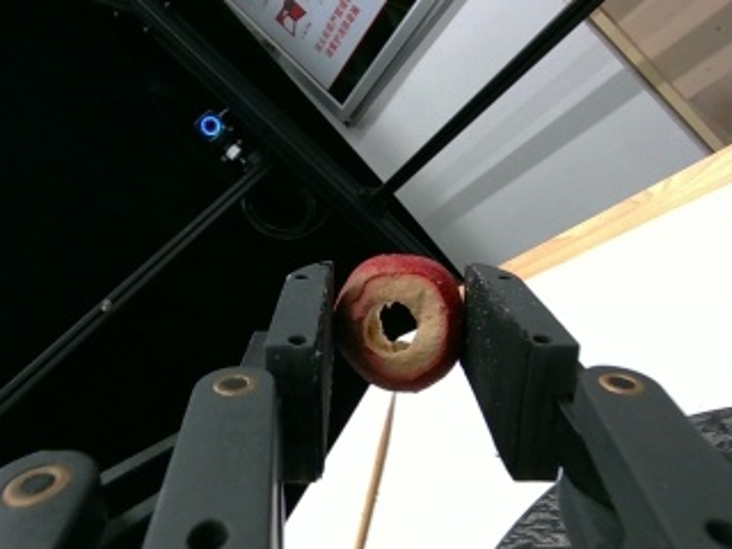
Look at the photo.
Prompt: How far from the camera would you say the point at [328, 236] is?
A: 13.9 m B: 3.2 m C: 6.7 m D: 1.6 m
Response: D

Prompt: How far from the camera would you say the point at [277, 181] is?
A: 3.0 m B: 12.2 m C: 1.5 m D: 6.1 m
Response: C

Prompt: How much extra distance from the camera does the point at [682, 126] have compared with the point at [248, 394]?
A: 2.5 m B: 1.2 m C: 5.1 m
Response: B

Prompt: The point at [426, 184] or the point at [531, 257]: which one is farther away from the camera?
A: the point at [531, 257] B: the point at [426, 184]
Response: B

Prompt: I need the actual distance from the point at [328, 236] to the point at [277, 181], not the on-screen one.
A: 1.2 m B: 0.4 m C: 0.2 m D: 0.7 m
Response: C

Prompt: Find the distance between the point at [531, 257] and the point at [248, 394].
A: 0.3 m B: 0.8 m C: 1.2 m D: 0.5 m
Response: D

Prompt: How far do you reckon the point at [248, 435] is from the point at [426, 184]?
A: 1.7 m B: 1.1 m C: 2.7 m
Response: A

